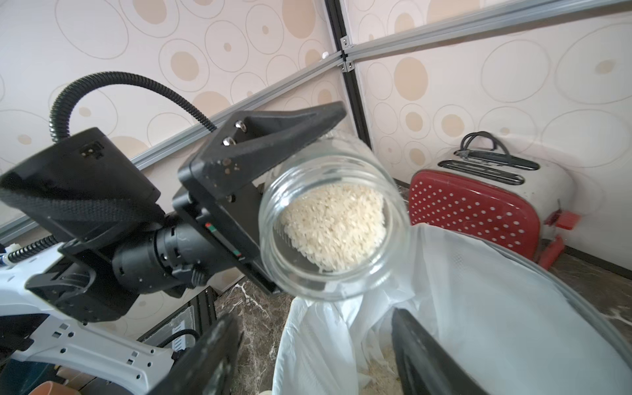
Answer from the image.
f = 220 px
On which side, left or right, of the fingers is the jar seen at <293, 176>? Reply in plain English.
For alignment with the jar seen at <293, 176>, the direction of travel is left.
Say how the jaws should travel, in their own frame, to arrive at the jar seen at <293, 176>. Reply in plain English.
In the end effector's own frame, reaching the jar seen at <293, 176> takes a move of 0.5 inches left, 1.9 inches up and 1.4 inches forward.
